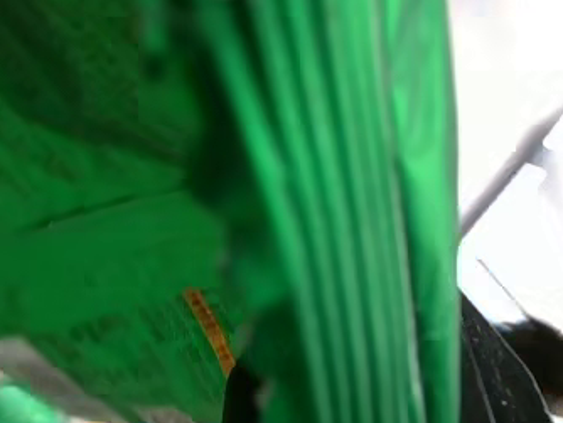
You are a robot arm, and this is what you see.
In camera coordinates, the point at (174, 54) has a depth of 7 cm.
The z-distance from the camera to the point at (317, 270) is 6 cm.
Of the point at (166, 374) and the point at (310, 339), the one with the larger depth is the point at (166, 374).
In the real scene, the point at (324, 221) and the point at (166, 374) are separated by 8 cm, point to point.
